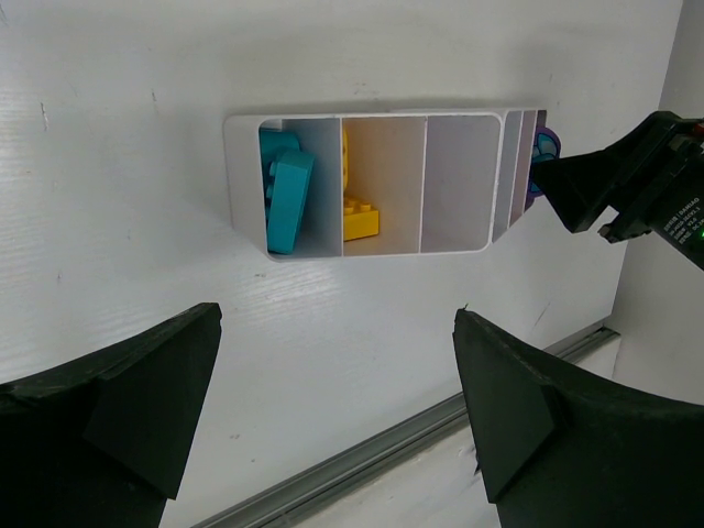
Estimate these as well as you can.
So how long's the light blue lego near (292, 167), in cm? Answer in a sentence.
The estimated length of the light blue lego near (292, 167) is 7.0 cm.
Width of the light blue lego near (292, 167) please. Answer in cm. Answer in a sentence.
To grasp the light blue lego near (292, 167), the gripper must open about 2.6 cm.
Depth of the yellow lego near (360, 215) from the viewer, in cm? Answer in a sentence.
The camera is separated from the yellow lego near (360, 215) by 32.6 cm.
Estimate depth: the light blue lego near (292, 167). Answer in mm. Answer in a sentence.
The light blue lego near (292, 167) has a depth from the camera of 268 mm.
